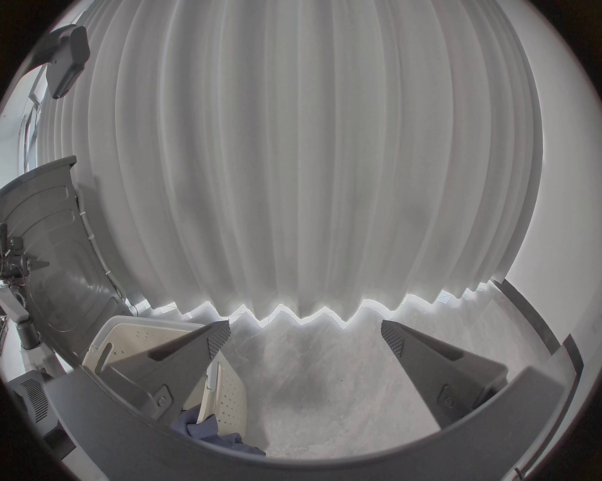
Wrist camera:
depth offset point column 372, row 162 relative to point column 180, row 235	-0.182 m.
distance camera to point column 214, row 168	0.446 m.
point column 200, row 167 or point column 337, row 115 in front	Point column 337, row 115.
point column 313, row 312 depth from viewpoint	0.703 m.
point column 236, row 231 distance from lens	0.464 m.
